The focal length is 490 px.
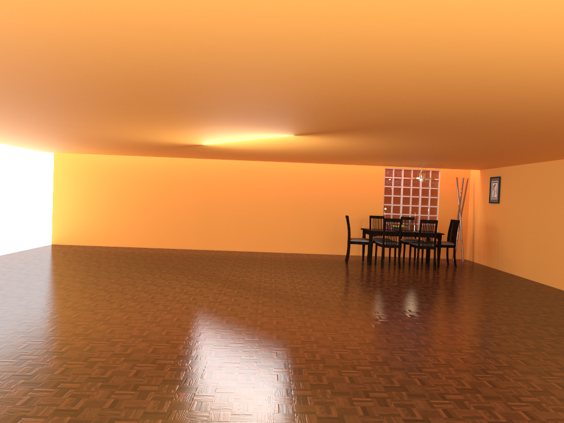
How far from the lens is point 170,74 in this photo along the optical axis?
2.69m

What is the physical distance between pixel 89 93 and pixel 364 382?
8.46ft

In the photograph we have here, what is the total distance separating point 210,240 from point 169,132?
4.38m

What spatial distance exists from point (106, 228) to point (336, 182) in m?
4.49

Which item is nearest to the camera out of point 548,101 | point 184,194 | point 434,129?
point 548,101

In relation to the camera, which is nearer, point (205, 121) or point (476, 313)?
point (205, 121)

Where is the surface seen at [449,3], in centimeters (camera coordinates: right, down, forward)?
(55, -68, 159)

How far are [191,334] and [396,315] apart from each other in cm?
198

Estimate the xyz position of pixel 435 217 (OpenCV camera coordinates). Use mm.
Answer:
(2979, 123, 9487)

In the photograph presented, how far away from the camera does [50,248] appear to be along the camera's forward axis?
28.6ft

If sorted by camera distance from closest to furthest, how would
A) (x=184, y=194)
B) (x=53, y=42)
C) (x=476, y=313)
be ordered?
(x=53, y=42) < (x=476, y=313) < (x=184, y=194)

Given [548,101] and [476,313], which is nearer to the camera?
[548,101]

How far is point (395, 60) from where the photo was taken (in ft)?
7.41

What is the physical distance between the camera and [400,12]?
1.69 metres

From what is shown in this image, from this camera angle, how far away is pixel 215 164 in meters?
9.34

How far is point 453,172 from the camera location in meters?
9.46

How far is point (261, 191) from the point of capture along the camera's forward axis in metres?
9.38

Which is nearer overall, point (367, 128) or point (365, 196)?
point (367, 128)

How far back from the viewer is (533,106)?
314 centimetres

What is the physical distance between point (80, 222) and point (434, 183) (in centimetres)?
685

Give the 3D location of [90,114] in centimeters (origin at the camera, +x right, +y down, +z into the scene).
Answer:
(-165, -84, 421)

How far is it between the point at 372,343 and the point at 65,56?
9.05 feet

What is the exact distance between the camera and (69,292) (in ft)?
16.6
